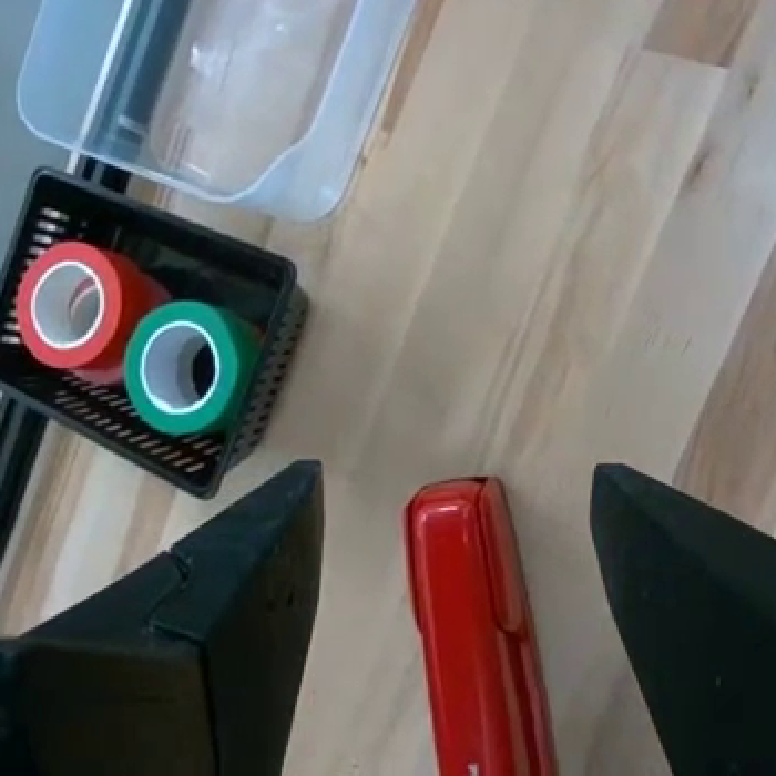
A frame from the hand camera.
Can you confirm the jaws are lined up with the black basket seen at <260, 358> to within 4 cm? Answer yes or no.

no

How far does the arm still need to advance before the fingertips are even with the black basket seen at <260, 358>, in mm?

approximately 210 mm

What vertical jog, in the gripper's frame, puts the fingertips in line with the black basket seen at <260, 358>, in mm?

down: 44 mm

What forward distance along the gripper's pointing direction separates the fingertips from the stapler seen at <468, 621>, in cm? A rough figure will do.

approximately 14 cm

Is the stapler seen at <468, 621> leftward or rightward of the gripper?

right

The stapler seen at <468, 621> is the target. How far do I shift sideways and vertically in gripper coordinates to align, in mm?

right: 20 mm / down: 132 mm

